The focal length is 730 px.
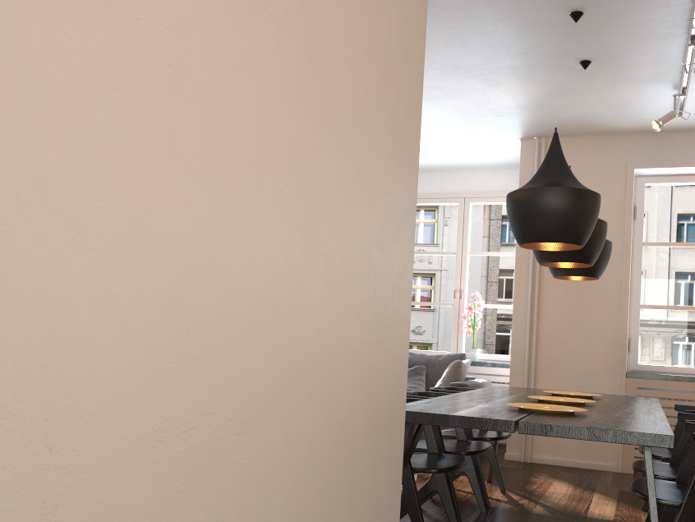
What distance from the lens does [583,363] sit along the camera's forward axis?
5.97 m

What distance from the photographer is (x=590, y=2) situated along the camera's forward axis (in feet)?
12.8

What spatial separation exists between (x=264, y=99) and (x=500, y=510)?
3.85m

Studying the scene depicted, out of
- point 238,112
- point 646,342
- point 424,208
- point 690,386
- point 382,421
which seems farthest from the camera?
point 424,208

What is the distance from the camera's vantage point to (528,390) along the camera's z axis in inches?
190

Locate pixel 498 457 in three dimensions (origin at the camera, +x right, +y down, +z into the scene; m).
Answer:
(1.31, 1.71, 6.21)

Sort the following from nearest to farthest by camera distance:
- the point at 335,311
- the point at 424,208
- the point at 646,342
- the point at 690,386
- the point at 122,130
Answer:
the point at 122,130, the point at 335,311, the point at 690,386, the point at 646,342, the point at 424,208

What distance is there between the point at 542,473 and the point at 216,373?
17.4ft

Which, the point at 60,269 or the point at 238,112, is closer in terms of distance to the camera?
the point at 60,269

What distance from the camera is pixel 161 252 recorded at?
0.63 meters

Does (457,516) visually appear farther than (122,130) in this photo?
Yes

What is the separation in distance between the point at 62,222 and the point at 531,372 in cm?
592

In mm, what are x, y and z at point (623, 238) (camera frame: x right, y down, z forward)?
(2277, -182, 5985)

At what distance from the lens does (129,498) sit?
0.59 m

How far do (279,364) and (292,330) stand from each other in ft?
0.16

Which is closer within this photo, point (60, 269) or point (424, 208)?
point (60, 269)

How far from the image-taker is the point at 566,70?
4827 mm

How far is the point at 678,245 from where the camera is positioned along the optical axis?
6.05m

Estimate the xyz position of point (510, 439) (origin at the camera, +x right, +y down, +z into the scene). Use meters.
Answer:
(1.40, 1.53, 6.12)

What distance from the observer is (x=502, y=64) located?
15.8 ft

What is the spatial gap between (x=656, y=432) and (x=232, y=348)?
2.22 meters

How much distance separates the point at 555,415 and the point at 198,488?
8.39 ft

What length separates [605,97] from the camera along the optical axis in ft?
17.3
